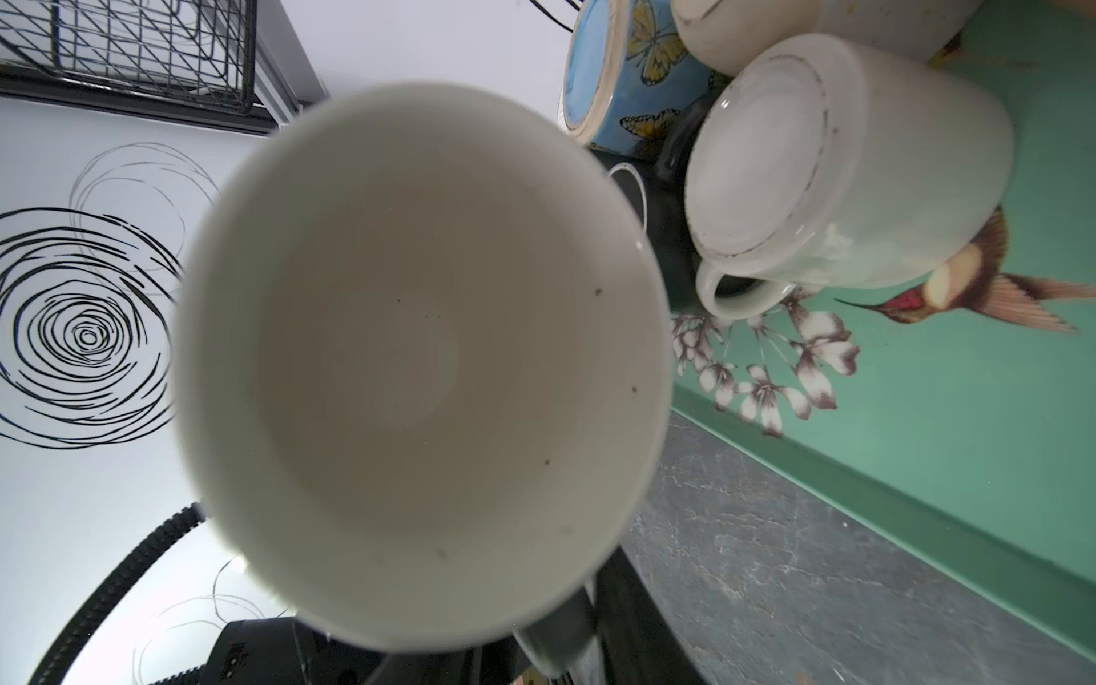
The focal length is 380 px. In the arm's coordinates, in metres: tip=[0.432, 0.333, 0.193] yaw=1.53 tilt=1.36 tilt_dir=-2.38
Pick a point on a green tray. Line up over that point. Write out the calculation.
Green tray: pixel (949, 450)
Where the gripper would land: (990, 531)
Offset right in the image: about -0.005 m
Offset up in the image: about 0.027 m
Image right, in the arm's axes = (cos(yaw), sin(yaw)) = (cos(1.53), sin(1.53)) = (0.041, 0.999)
Image up, in the arm's axes = (-sin(yaw), cos(yaw)) = (-0.999, 0.041)
Move = offset right * image right + offset up * image up = -0.005 * (0.041, 0.999) + 0.027 * (-0.999, 0.041) = (-0.027, -0.004) m
Target = tip + move = (0.432, 0.333) + (-0.027, -0.004) = (0.405, 0.329) m
Length of the move = sqrt((-0.027)^2 + (-0.004)^2) = 0.027 m
Lined up before the move (within 0.02 m)? 0.027 >= 0.02, so no
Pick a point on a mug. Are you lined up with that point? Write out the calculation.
Mug: pixel (850, 162)
Where the gripper would land: (990, 531)
Offset right in the image: about 0.032 m, after correcting for the viewing angle (in raw pixels, the point is left of the landing spot)
Offset up in the image: about 0.106 m
Image right, in the arm's axes = (cos(yaw), sin(yaw)) = (cos(1.53), sin(1.53)) = (0.041, 0.999)
Image up, in the arm's axes = (-sin(yaw), cos(yaw)) = (-0.999, 0.041)
Move = offset right * image right + offset up * image up = 0.032 * (0.041, 0.999) + 0.106 * (-0.999, 0.041) = (-0.105, 0.036) m
Target = tip + move = (0.432, 0.333) + (-0.105, 0.036) = (0.327, 0.369) m
Length of the move = sqrt((-0.105)^2 + 0.036^2) = 0.111 m
Lined up (within 0.02 m)? 0.111 >= 0.02, so no
